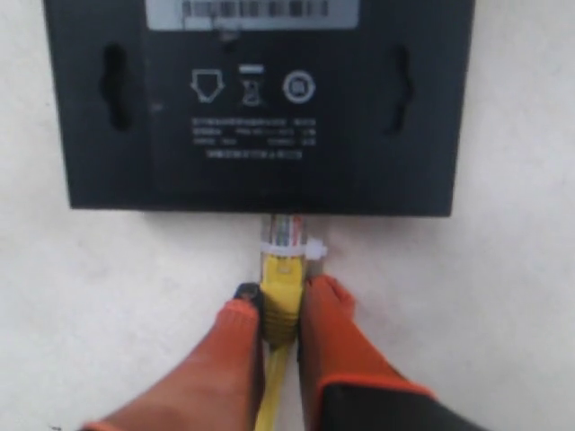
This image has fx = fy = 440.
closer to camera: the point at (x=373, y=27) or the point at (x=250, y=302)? The point at (x=373, y=27) is the nearer one.
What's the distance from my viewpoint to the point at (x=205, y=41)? The camera is 3.3 inches from the point at (x=205, y=41).
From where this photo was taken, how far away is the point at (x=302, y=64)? The depth is 3.3 inches.
